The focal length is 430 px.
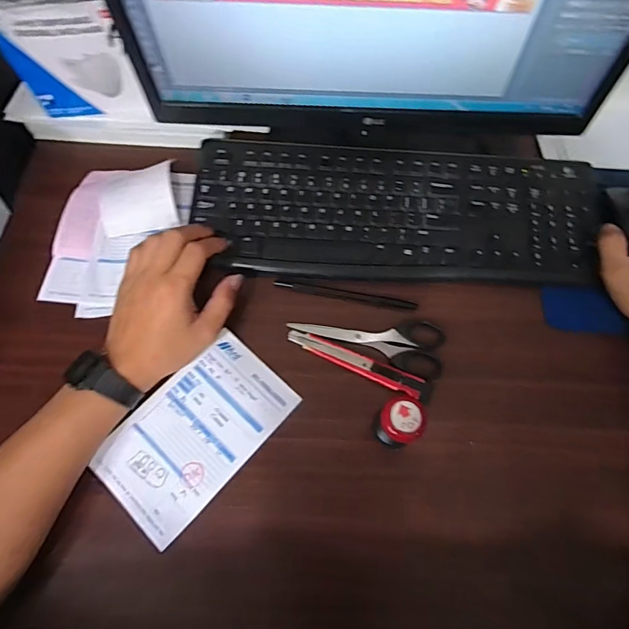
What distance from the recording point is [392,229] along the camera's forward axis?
442 mm

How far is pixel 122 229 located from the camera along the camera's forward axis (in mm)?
474

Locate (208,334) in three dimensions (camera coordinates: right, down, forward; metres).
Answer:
(-0.096, 0.017, 0.401)

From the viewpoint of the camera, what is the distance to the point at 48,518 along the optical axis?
1.176ft

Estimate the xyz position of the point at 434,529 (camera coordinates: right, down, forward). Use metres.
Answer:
(0.120, 0.211, 0.427)

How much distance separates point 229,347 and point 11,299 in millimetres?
231

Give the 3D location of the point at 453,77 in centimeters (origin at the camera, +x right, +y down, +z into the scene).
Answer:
(13.1, -22.2, 38.1)

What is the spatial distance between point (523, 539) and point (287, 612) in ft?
0.818

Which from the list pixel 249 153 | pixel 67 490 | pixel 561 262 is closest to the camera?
pixel 67 490

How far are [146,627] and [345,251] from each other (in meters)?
0.406

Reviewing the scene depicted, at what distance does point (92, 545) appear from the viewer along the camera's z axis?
388 millimetres

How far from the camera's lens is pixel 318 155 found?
0.468m

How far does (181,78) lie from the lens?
391mm

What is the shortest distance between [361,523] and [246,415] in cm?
16.5

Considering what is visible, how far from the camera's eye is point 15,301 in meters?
0.458

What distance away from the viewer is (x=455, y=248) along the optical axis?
43.4cm

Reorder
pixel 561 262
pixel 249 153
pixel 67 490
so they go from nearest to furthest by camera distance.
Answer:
pixel 67 490 → pixel 561 262 → pixel 249 153

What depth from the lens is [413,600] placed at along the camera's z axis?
442 millimetres

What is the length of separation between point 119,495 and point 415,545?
28.3cm

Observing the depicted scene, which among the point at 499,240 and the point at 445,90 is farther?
the point at 499,240

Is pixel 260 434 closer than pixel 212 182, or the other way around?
pixel 260 434

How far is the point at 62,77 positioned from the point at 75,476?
0.372 m
